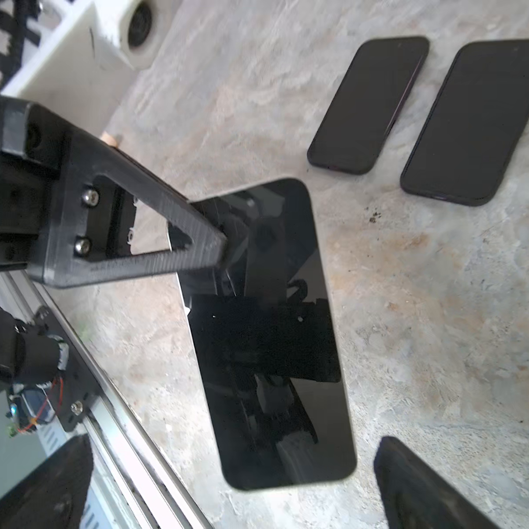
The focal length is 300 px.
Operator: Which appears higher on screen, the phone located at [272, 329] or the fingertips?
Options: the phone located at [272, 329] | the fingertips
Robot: the phone located at [272, 329]
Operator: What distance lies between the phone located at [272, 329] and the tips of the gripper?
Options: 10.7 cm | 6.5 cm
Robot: 6.5 cm
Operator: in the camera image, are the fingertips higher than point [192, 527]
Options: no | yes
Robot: yes
